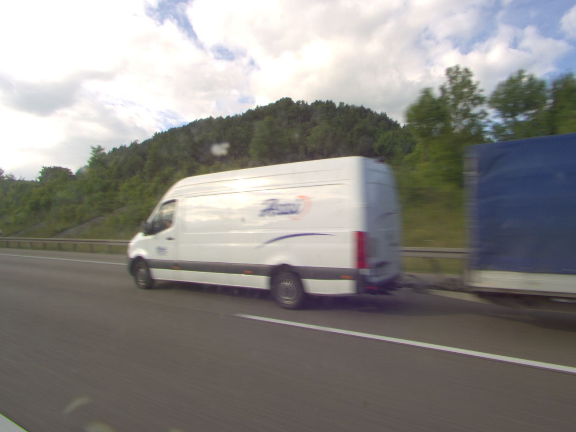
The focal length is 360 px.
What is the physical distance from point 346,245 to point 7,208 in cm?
6133

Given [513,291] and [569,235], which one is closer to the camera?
[569,235]

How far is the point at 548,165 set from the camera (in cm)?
426

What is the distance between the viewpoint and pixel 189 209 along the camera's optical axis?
26.8 feet

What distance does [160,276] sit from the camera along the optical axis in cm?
851

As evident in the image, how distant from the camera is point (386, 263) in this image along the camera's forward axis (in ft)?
17.8

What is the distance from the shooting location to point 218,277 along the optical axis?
748cm

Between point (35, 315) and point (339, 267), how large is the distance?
5168 mm

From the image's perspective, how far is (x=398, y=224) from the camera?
5374 mm

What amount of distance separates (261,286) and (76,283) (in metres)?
5.85

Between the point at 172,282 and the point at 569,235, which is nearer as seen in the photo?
the point at 569,235

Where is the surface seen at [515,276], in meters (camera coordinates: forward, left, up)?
(5.02, -3.25, -0.83)

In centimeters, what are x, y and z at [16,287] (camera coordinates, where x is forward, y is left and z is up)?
(935, 669, -170)

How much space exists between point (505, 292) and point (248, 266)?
434 centimetres

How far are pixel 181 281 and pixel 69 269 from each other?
22.8 feet

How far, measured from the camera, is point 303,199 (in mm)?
6393

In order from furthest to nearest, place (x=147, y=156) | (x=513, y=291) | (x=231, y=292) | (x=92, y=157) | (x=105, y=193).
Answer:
(x=92, y=157), (x=147, y=156), (x=105, y=193), (x=231, y=292), (x=513, y=291)

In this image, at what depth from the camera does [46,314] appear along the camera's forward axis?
6435 mm

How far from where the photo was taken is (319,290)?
611 centimetres

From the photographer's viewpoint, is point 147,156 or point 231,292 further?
point 147,156

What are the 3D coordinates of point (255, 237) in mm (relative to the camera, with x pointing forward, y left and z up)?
(6933, 605, -390)

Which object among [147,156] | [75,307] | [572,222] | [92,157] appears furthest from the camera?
[92,157]

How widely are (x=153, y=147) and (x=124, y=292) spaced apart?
40357 millimetres
